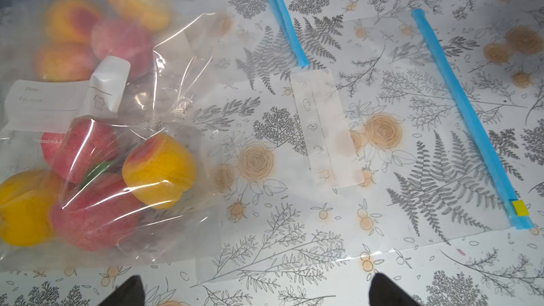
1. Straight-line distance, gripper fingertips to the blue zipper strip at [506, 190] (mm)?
290
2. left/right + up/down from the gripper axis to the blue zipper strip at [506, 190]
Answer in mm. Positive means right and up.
(255, -47)
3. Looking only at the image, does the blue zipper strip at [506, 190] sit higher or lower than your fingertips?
higher
